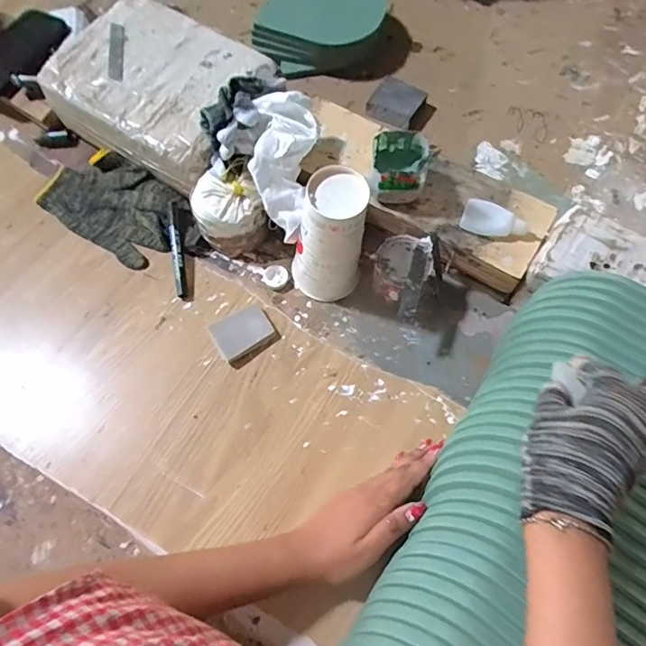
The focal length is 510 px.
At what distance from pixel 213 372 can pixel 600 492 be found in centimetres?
40.8

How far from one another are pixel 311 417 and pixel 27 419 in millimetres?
320

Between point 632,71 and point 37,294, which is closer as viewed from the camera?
point 37,294

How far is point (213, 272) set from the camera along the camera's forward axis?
2.150 ft

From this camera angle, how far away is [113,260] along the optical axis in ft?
2.16

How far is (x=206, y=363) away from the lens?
60.0cm

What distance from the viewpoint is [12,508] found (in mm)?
535

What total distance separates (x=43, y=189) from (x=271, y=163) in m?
0.34

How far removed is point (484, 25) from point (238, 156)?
497mm

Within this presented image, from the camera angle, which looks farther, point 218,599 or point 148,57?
point 148,57

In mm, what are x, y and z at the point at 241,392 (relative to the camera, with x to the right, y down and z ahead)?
(-94, 80, 588)

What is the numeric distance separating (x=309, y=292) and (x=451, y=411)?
0.724 feet

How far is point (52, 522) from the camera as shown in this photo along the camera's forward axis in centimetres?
53.0

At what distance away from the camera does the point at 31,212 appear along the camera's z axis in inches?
26.55

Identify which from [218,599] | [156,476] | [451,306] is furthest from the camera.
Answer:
[451,306]

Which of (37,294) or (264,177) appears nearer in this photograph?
(264,177)

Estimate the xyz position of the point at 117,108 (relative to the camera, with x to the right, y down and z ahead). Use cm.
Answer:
(-24.8, -25.9, 61.7)

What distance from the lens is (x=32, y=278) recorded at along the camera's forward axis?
0.66 metres

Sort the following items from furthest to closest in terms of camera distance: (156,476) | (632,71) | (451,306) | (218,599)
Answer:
1. (632,71)
2. (451,306)
3. (156,476)
4. (218,599)

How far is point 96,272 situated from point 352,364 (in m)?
0.35

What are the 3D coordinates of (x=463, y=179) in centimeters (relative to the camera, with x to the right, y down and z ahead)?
(16.8, -17.2, 61.1)

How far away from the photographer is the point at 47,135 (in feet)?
2.25

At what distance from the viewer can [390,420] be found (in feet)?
1.89
